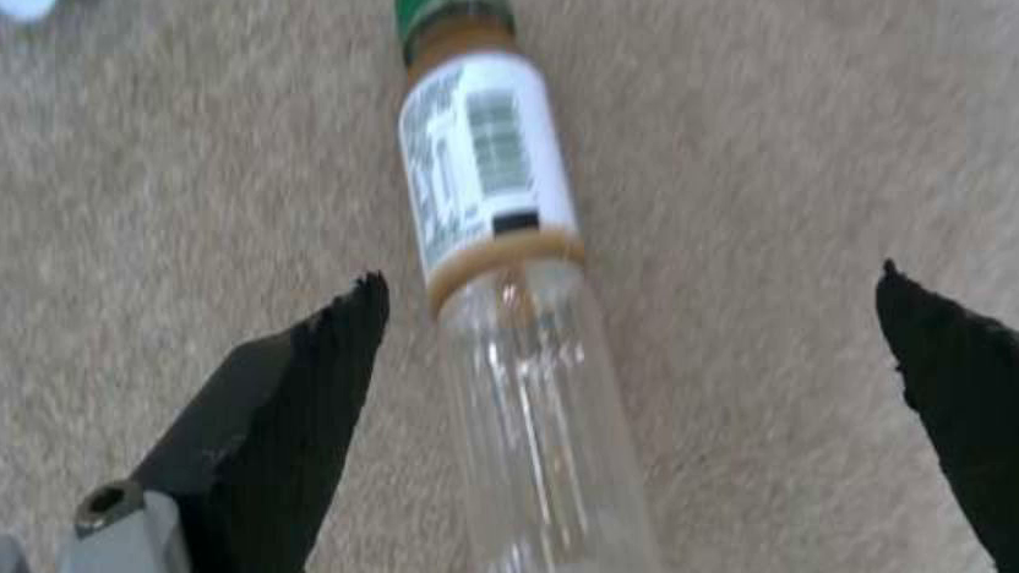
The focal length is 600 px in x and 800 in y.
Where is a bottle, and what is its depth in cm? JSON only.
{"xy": [518, 311], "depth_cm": 16.6}
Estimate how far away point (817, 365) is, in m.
0.215
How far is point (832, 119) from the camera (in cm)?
23.5
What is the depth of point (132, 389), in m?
0.208
